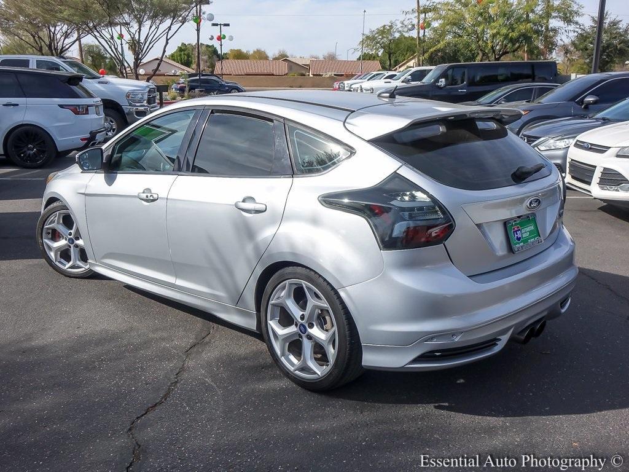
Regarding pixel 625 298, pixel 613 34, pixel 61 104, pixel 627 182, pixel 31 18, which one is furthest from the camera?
pixel 613 34

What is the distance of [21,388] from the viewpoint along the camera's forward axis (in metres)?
3.58

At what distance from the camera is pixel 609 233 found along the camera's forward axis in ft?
22.8

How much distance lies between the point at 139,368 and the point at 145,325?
26.9 inches

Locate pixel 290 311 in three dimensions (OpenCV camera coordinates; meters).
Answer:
(-0.14, 0.43, 3.48)

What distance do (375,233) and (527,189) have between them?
101 cm

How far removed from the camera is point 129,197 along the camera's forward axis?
4.38m

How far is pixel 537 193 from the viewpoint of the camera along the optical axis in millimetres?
3496

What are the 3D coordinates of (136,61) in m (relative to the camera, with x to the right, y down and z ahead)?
(-9.52, -9.29, 32.88)

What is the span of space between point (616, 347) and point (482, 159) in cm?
163

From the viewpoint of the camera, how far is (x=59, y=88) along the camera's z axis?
38.2ft

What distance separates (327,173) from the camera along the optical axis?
3346 mm

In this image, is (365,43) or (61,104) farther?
(365,43)

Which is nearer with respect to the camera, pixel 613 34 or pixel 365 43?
pixel 613 34

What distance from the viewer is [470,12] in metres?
36.3

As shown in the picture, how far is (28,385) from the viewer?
11.8ft

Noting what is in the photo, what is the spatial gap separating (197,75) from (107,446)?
3536 cm

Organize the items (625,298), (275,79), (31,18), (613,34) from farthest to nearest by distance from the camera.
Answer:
(275,79) > (613,34) > (31,18) > (625,298)

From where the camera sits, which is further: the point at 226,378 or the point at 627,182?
the point at 627,182

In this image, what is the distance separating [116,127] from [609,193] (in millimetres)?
12193

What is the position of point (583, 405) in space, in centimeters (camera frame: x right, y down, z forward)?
(145, 91, 332)

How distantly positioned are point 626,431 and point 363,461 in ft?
4.41

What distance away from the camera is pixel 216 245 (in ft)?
12.5
